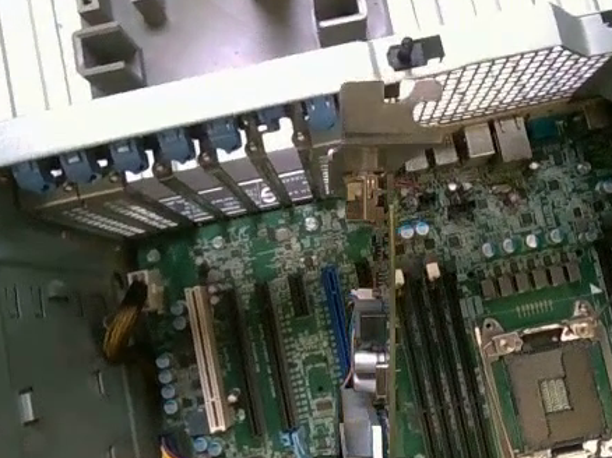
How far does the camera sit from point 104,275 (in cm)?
31.3

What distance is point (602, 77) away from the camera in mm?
273

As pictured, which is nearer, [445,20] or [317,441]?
[317,441]

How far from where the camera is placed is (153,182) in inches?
9.71

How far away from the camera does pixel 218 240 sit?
34.4 centimetres

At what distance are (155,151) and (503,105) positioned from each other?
0.18m

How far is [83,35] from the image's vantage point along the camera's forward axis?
342mm

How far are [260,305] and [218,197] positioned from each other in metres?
0.08

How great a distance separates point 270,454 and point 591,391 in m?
0.19

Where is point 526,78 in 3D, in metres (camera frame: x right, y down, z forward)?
(0.100, -0.068, 0.251)

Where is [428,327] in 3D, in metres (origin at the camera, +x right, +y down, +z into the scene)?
(0.073, 0.059, 0.322)

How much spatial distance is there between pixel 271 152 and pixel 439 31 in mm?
85

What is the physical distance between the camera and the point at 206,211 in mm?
316

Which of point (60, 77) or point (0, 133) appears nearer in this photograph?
point (0, 133)

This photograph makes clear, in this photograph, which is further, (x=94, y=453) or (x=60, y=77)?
(x=60, y=77)

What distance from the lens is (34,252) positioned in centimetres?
24.7

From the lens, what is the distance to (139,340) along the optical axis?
327 millimetres

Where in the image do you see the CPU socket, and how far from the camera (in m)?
(561,397), 0.312 m

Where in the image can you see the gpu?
[391, 284]
